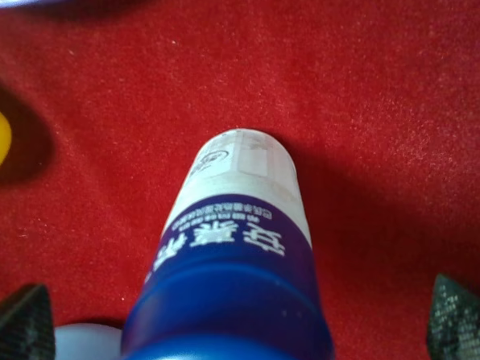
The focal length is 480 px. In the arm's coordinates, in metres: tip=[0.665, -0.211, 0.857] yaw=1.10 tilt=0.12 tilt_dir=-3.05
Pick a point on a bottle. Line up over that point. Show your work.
Bottle: at (226, 309)
Where the gripper would land: (245, 177)
Gap right in the picture: about -0.001 m
Gap up in the picture: about 0.018 m (as if seen from straight overhead; perspective puts the point's pixel below the landing spot)
Picture right, in the arm's axes = (cos(yaw), sin(yaw)) = (cos(1.10), sin(1.10)) = (0.454, 0.891)
Picture up, in the arm's axes = (-sin(yaw), cos(yaw)) = (-0.891, 0.454)
Move = gap right * picture right + gap up * picture up = -0.001 * (0.454, 0.891) + 0.018 * (-0.891, 0.454) = (-0.016, 0.007) m
Target = tip + move = (0.665, -0.211) + (-0.016, 0.007) = (0.649, -0.204) m
Length of the move = sqrt((-0.016)^2 + 0.007^2) = 0.017 m
Lined up before moving (within 0.02 m)? 0.017 < 0.02, so yes
